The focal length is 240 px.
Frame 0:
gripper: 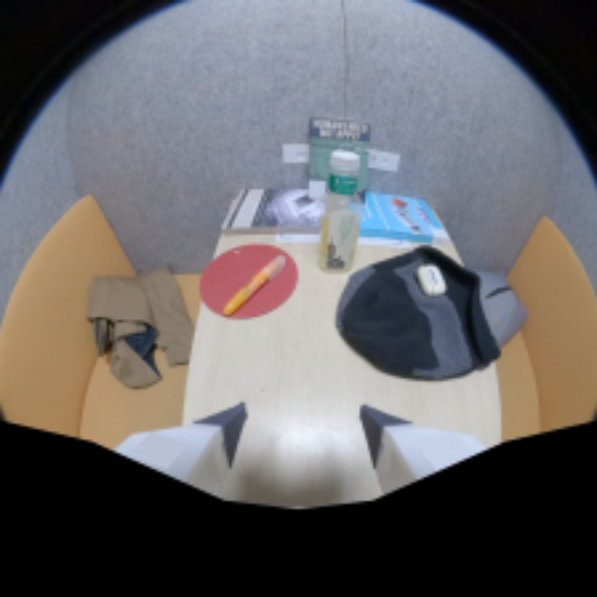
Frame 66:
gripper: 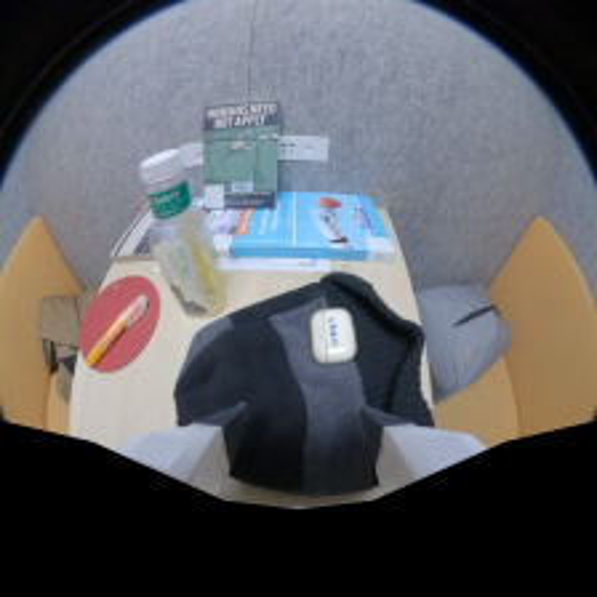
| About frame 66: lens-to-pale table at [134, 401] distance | 8.0 in |
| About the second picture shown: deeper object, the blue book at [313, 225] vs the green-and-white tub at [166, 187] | the blue book |
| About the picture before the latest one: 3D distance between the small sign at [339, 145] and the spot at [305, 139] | 3.4 in |
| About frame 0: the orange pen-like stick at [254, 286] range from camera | 14.2 in |
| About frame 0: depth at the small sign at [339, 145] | 17.2 in |
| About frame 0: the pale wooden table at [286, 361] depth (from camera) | 11.7 in |
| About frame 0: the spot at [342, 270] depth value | 15.4 in |
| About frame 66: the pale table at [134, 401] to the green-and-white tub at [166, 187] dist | 9.2 in |
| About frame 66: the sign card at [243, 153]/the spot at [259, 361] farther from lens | the sign card at [243, 153] |
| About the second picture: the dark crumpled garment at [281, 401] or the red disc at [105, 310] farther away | the red disc |
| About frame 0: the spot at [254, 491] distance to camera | 7.4 in |
